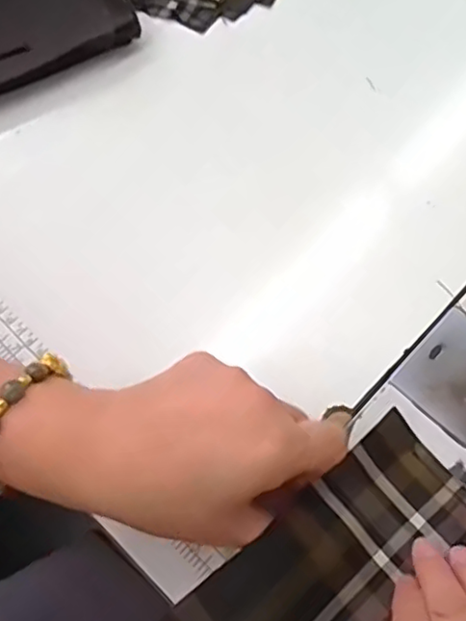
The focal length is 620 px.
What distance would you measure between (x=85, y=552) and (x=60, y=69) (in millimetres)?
345

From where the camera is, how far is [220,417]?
0.28 m

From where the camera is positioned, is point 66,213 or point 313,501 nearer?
point 313,501

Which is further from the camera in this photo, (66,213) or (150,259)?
(150,259)

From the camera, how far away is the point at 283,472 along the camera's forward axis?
0.29 metres

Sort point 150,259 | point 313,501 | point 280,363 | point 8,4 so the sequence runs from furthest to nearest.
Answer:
1. point 280,363
2. point 150,259
3. point 8,4
4. point 313,501

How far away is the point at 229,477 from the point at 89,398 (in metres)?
0.07

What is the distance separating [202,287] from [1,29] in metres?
0.27

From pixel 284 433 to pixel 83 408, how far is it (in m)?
0.09

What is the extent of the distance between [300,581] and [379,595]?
0.140 ft

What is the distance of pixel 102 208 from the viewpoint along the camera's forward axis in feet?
1.73

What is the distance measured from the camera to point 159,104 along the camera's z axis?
1.607 feet

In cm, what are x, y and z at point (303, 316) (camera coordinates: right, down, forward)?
(7.3, 0.6, 62.5)

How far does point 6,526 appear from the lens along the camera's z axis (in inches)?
27.41

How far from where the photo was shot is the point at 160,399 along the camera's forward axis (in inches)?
11.49

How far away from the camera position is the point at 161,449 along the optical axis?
0.907 ft

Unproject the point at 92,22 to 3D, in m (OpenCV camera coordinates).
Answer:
(-0.101, -0.208, 0.451)

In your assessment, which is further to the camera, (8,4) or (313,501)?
(8,4)

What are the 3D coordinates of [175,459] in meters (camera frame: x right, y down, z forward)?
(-0.025, 0.067, 0.276)

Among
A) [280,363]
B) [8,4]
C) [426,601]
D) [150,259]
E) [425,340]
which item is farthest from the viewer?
[280,363]

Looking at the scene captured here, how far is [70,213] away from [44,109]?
9.1 cm

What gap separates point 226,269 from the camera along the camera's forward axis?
1.969ft

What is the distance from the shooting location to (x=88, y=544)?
450mm
